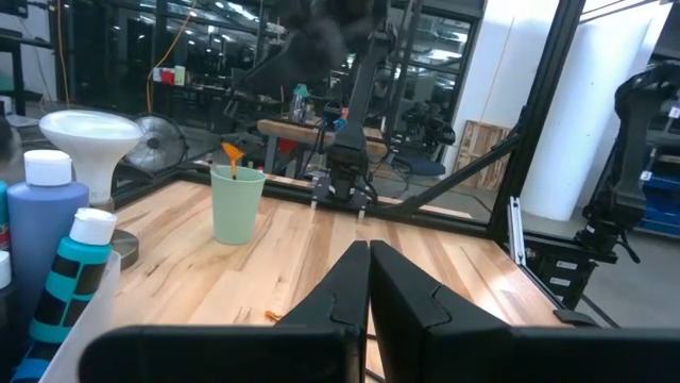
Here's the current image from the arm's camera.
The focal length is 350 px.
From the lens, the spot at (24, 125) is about 3205 mm away.
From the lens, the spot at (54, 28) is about 3413 mm away.
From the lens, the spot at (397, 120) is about 2882 mm away.
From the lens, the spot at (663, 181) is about 3859 mm away.
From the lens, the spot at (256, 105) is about 3552 mm away.
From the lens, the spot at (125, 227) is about 514 mm away.
